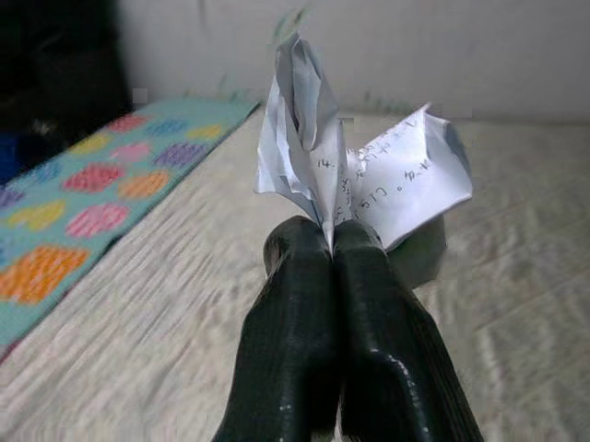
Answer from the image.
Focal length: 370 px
Work out which of pixel (199, 154) and pixel (561, 209) is closer to the camera.
A: pixel (561, 209)
B: pixel (199, 154)
A
What depth would a depth sensor at the camera report for pixel (386, 269)?
A: 0.072 m
B: 0.050 m
A
What's the camera depth reading for pixel (40, 287)?
A: 0.655 m
B: 1.642 m
C: 1.037 m
D: 0.414 m
A
Which one's nearer, pixel (528, 313) or pixel (118, 178)?
A: pixel (528, 313)
B: pixel (118, 178)
A
